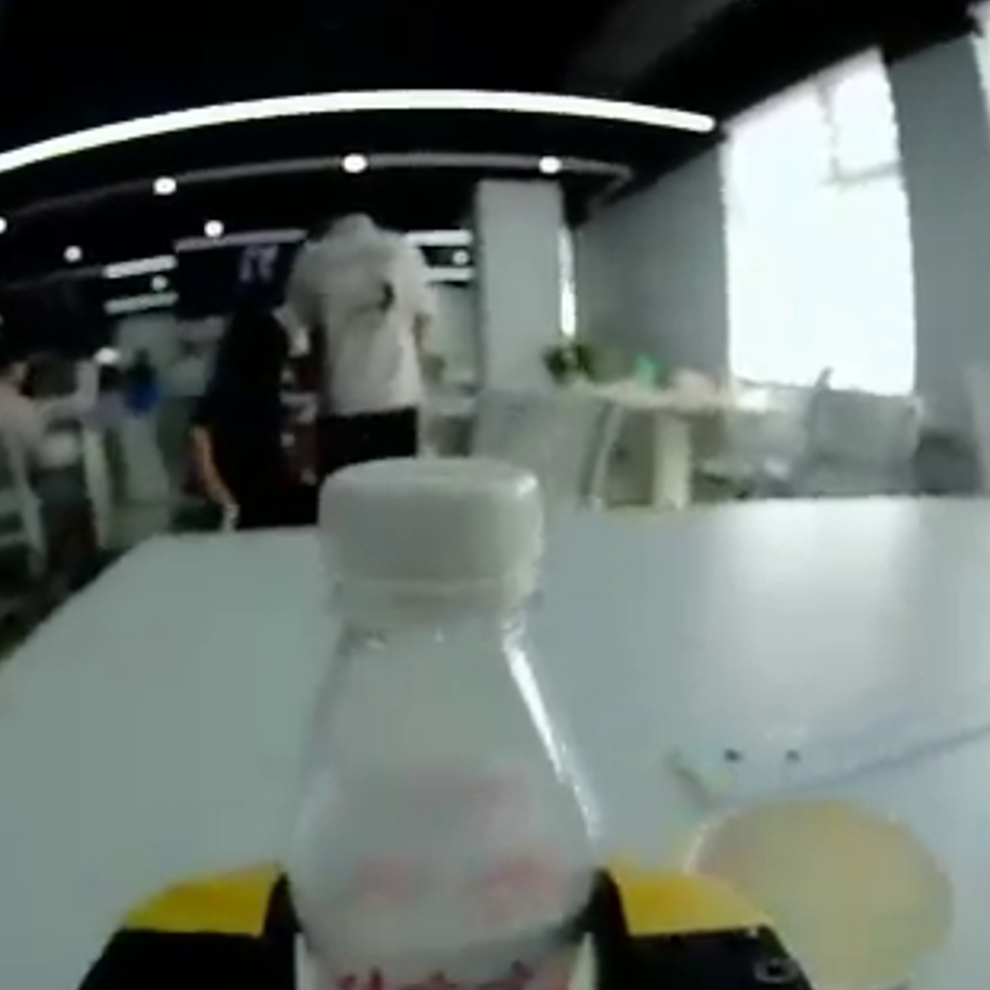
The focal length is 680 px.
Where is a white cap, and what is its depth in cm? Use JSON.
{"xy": [432, 538], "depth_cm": 8.7}
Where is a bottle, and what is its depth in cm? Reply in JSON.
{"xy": [442, 857], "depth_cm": 8.7}
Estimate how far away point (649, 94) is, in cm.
346.2
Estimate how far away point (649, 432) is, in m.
3.697
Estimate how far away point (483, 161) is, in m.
4.434
